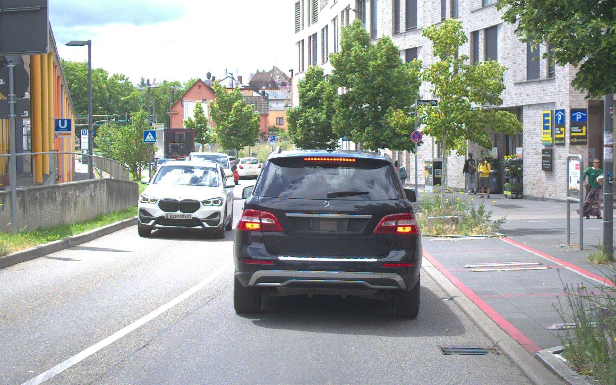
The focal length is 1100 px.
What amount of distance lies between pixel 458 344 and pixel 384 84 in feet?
95.0

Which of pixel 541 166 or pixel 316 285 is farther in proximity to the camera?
pixel 541 166

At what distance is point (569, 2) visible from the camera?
7.28 metres

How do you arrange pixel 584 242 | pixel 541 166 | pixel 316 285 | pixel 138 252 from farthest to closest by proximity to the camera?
pixel 541 166 → pixel 584 242 → pixel 138 252 → pixel 316 285

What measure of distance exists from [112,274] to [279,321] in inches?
194

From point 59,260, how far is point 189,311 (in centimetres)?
618

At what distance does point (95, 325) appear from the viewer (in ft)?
34.8

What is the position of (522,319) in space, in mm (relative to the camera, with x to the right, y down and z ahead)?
(2226, 1342, 11314)

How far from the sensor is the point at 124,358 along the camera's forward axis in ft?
29.4

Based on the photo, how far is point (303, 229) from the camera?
1040 cm

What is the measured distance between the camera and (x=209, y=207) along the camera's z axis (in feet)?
74.5

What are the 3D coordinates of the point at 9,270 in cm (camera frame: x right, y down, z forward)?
(-421, 115, 1560)

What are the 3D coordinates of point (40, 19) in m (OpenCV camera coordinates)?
(-5.13, -3.25, 21.26)

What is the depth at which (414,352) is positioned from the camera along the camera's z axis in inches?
374

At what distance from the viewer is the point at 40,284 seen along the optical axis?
45.9 feet

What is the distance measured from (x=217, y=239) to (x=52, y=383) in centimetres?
1483

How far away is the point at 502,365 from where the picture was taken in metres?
8.92

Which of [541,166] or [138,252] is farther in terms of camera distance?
[541,166]

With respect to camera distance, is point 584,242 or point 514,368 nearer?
point 514,368

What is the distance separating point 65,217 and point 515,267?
10.9 metres

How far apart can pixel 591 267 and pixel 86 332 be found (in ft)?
28.0

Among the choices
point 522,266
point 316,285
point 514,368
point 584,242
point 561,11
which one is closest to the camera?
point 561,11

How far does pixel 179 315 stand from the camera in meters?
11.4
